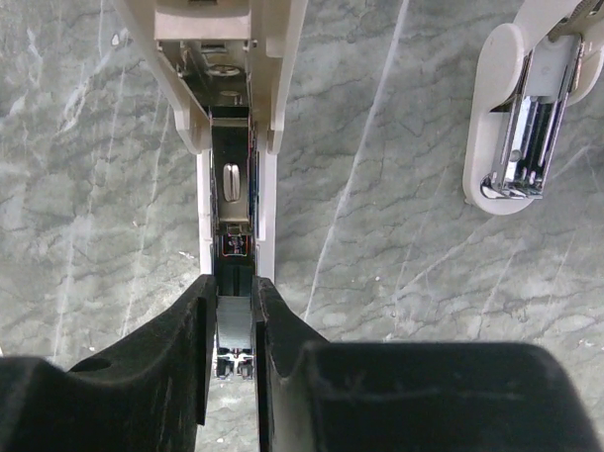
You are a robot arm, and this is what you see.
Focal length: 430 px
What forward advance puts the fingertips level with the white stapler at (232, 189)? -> approx. 1.5 cm
